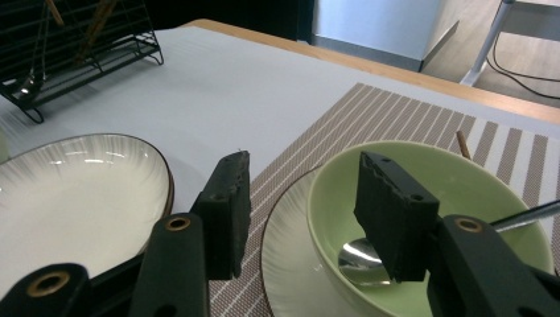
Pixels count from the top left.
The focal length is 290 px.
Operator: Checking: how far is the spoon at x=363, y=259 from my camera right now? Answer in a sentence.
Robot: By my estimate, the spoon at x=363, y=259 is 18.6 cm from the camera.
Operator: Checking: how far is the spot at x=361, y=198 from my camera right now? Answer in a sentence.
Robot: By my estimate, the spot at x=361, y=198 is 10.1 cm from the camera.
Operator: Checking: how far is the green bowl at x=462, y=192 from my camera right now? Answer in a sentence.
Robot: By my estimate, the green bowl at x=462, y=192 is 18.6 cm from the camera.
Operator: Checking: how far is the spot at x=329, y=65 from my camera right now? Answer in a sentence.
Robot: By my estimate, the spot at x=329, y=65 is 44.5 cm from the camera.
Operator: Checking: how far is the spot at x=15, y=134 from my camera right now? Answer in a sentence.
Robot: By my estimate, the spot at x=15, y=134 is 35.0 cm from the camera.
Operator: Checking: how far is the spot at x=75, y=91 from my camera right now? Answer in a sentence.
Robot: By my estimate, the spot at x=75, y=91 is 41.8 cm from the camera.
Operator: Which of the spot at x=525, y=296 and the spot at x=369, y=262 is at the front, depth-wise? Answer in a sentence.
Robot: Depth-wise, of the spot at x=525, y=296 and the spot at x=369, y=262, the nearer is the spot at x=525, y=296.
Operator: What's the depth to the spot at x=78, y=295? Answer in a sentence.
Robot: The depth of the spot at x=78, y=295 is 5.1 cm.
